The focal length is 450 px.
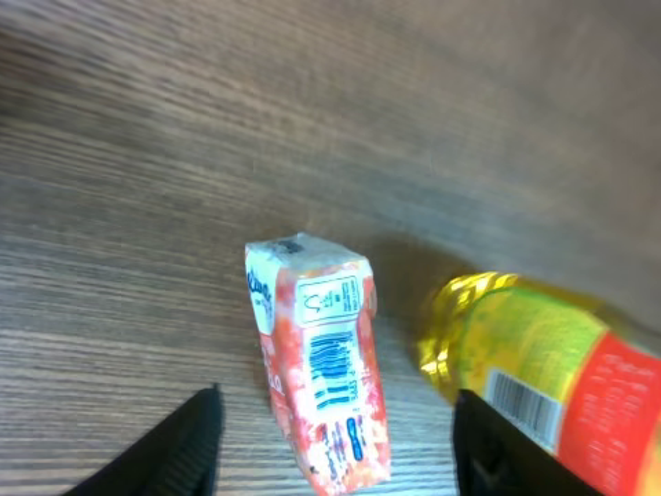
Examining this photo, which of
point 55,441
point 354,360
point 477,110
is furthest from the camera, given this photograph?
point 477,110

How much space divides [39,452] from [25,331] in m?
0.042

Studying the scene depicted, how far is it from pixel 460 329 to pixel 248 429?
9.4 cm

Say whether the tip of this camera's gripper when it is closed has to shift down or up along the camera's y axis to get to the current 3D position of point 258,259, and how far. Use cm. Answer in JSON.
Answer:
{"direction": "up", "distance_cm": 3.1}

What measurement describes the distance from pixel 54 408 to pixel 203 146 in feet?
0.330

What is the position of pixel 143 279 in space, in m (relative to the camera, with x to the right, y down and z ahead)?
(-0.064, 0.011, 0.153)

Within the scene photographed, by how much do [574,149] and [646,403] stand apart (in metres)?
0.142

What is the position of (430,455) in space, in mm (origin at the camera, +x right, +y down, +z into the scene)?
(48, 100, 214)

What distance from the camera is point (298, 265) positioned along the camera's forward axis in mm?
123

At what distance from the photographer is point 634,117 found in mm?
230

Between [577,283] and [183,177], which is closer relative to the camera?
[183,177]

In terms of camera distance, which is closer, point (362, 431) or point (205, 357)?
point (362, 431)

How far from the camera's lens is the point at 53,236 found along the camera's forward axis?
0.141 meters

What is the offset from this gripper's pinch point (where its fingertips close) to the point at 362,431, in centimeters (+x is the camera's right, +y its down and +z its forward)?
(0.9, 2.1, 3.9)

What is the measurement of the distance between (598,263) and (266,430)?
0.192 m

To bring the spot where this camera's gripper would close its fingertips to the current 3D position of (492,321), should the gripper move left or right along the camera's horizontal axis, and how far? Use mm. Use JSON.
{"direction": "right", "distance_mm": 60}

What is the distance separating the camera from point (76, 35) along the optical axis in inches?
5.30

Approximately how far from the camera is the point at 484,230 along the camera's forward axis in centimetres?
20.4

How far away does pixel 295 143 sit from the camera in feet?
0.541

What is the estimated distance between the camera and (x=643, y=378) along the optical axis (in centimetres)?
11.8

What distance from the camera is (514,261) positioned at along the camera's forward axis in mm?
215

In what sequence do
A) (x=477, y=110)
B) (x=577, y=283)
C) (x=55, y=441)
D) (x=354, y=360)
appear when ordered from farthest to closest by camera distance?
1. (x=577, y=283)
2. (x=477, y=110)
3. (x=55, y=441)
4. (x=354, y=360)

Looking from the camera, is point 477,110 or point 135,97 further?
point 477,110

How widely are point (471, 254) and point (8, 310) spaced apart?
0.178 m

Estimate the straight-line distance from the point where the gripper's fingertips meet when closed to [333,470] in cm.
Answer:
4.9

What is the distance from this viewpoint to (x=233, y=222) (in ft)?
0.529

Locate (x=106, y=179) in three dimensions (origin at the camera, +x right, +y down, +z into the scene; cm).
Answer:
(-7.2, -2.2, 14.4)
